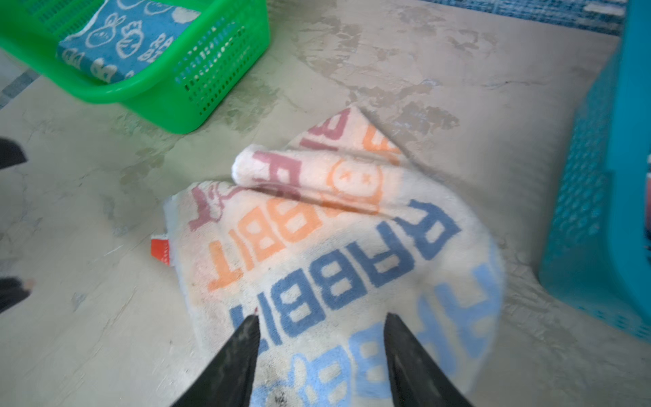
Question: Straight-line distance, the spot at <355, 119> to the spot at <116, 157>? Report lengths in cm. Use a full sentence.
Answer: The 3D distance between the spot at <355, 119> and the spot at <116, 157> comes to 30.5 centimeters.

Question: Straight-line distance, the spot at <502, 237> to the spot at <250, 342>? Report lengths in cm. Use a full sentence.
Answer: The 3D distance between the spot at <502, 237> and the spot at <250, 342> comes to 21.8 centimeters.

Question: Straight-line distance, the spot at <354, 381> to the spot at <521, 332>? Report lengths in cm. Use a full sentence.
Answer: The 3D distance between the spot at <354, 381> and the spot at <521, 332> comes to 13.1 centimeters.

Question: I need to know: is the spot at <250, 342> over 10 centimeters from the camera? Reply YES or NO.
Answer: NO

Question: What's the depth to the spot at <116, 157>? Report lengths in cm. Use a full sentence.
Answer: The image puts the spot at <116, 157> at a depth of 29.4 centimeters.

